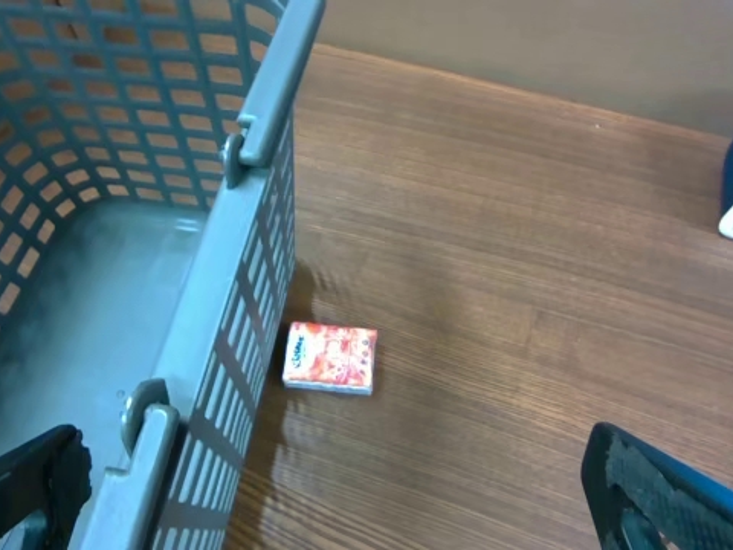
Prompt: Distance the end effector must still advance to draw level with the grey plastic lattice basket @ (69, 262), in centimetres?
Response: 34.2 cm

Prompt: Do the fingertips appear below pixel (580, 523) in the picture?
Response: no

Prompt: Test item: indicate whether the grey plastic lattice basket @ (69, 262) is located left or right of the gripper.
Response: left

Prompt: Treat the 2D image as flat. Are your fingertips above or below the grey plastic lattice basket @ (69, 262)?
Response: below

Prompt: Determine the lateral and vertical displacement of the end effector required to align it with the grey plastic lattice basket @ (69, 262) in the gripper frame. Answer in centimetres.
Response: 24.7 cm left, 11.6 cm down

